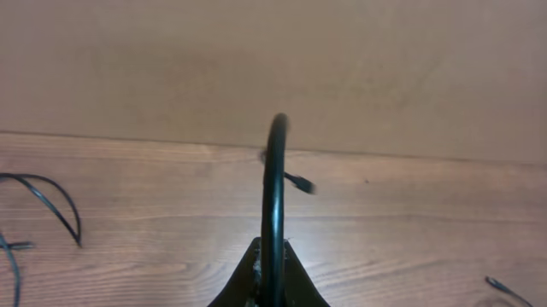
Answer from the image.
The z-distance from the camera to the spot at (390, 204) is 641 mm.
Measured point to point, the spot at (465, 262) and the spot at (407, 275) are 154 mm apart.
Measured from the camera, the spot at (355, 242) is 576 mm away.
The estimated depth of the spot at (465, 262) from the camera is 602 mm.
The scene depth at the spot at (361, 214) is 612 mm.
Seen from the camera, the spot at (407, 275) lies at a depth of 561 mm.
